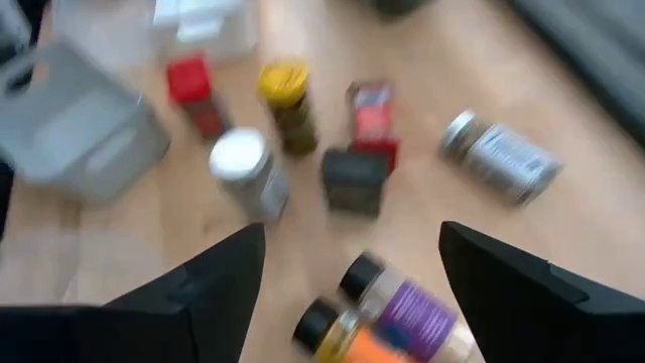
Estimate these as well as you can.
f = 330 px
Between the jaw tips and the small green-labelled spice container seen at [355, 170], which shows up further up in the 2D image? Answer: The small green-labelled spice container seen at [355, 170] is further up in the 2D image.
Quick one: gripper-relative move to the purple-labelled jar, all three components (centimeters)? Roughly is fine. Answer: Move 6 centimetres to the right, 14 centimetres down and 11 centimetres forward.
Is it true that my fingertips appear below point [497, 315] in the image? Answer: No.
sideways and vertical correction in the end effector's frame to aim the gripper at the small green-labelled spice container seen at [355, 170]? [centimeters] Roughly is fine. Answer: To center the small green-labelled spice container seen at [355, 170] on the tool axis, the gripper moves 2 centimetres to the right and 4 centimetres down.
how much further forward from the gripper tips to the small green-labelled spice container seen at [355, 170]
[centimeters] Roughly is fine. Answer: 17 centimetres forward.
